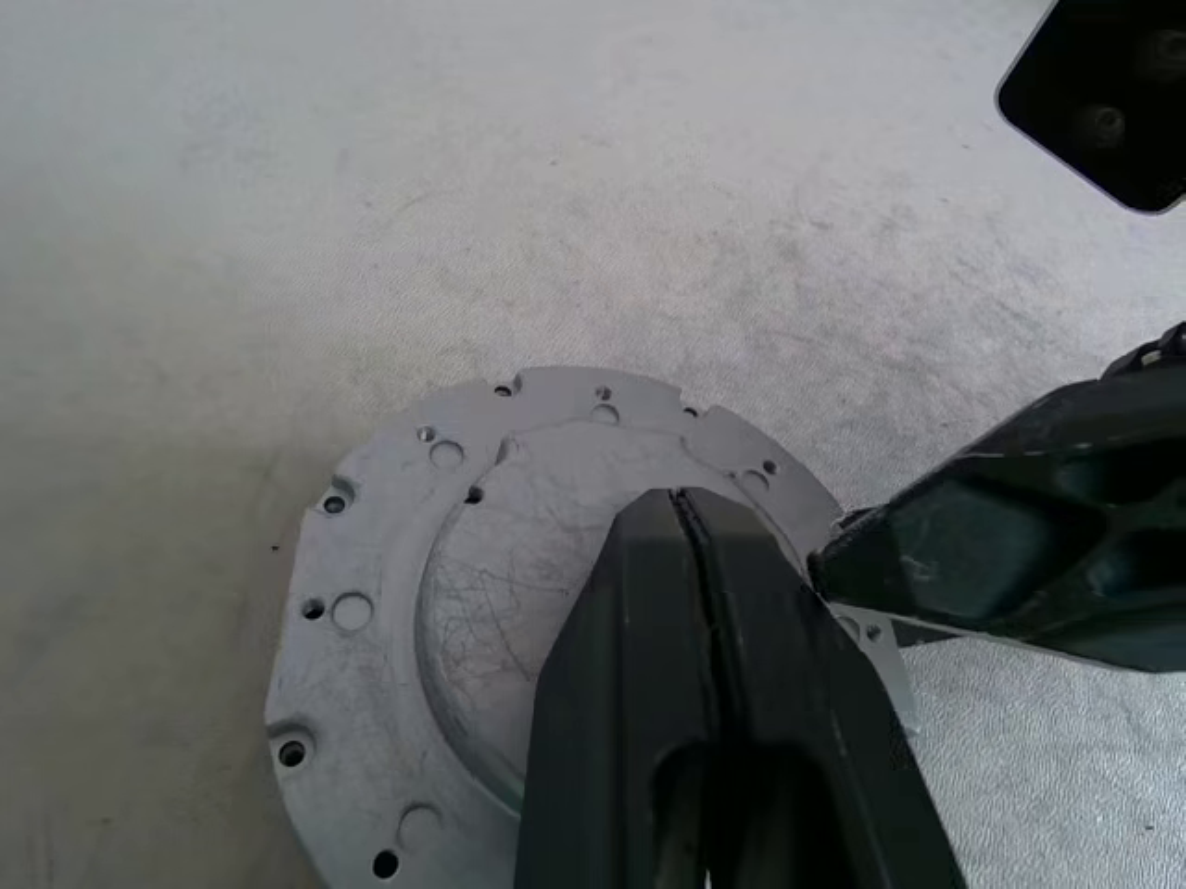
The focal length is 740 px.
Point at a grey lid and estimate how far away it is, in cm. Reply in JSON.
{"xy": [466, 595], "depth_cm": 9.2}
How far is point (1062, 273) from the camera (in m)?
0.256
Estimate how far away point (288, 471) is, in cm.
14.0
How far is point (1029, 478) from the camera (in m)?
0.077
